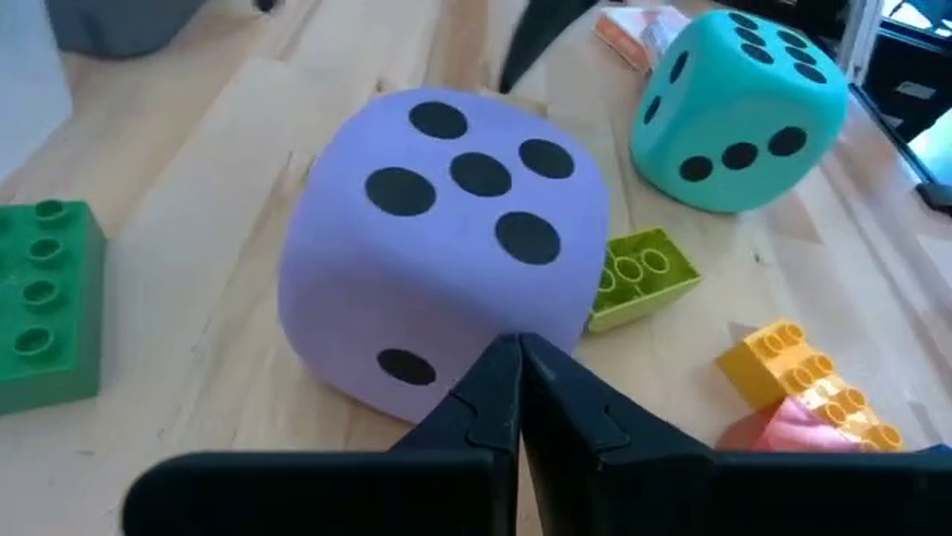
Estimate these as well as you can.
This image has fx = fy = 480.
If the green brick @ (51, 235) were moved slightly rightward in the frame, would it get farther from the die @ (444, 253) in the image?
=> No
Would a coin placed midway between the green brick @ (51, 235) and the die @ (444, 253) be on the left of the die @ (444, 253) in the photo?
=> Yes
